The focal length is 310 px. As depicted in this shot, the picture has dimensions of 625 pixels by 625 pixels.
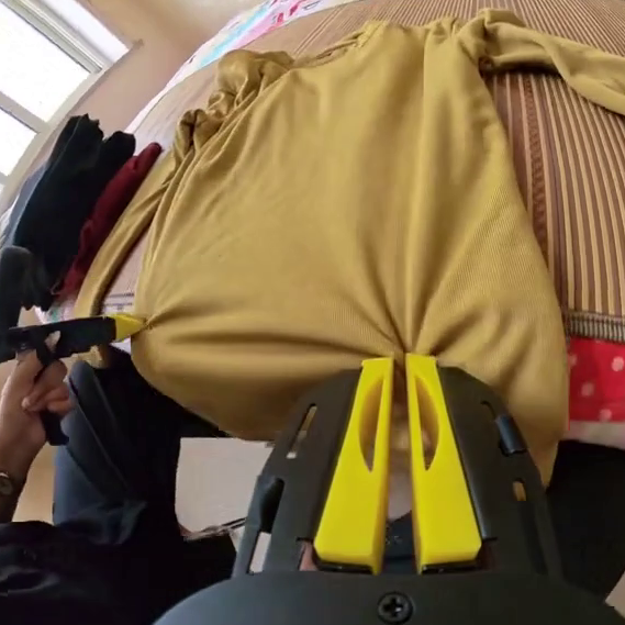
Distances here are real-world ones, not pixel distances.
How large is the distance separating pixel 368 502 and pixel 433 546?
0.060 feet

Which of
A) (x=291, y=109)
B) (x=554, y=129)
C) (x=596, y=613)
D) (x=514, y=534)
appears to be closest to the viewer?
(x=596, y=613)

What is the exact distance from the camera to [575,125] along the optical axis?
17.4 cm

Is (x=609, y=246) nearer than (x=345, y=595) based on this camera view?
No

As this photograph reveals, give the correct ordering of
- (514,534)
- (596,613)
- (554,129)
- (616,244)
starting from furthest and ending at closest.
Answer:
(554,129) > (616,244) > (514,534) > (596,613)

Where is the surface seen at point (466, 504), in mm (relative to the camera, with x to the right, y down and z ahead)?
(34, 44, 54)

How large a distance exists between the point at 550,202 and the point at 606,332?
0.097m

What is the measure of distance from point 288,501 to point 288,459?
0.013 metres

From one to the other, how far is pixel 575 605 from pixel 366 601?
0.039 m

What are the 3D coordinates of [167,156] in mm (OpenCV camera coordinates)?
(-295, -309, 555)

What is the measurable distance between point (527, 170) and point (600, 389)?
16.2 cm

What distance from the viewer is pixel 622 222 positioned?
0.129 m

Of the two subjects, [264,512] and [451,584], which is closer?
[451,584]

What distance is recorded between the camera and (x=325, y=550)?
52mm

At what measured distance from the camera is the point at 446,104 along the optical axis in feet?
0.613

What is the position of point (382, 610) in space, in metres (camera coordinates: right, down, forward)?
(0.009, 0.050, 0.035)

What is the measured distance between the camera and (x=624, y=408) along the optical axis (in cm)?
10.5

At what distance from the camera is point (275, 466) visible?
7.6 cm

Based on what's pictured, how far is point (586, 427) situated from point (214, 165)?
399 millimetres

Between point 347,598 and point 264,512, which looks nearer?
point 347,598

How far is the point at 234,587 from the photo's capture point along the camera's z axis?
43mm

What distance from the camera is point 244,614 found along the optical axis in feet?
0.124

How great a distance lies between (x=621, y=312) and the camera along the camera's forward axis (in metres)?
0.113
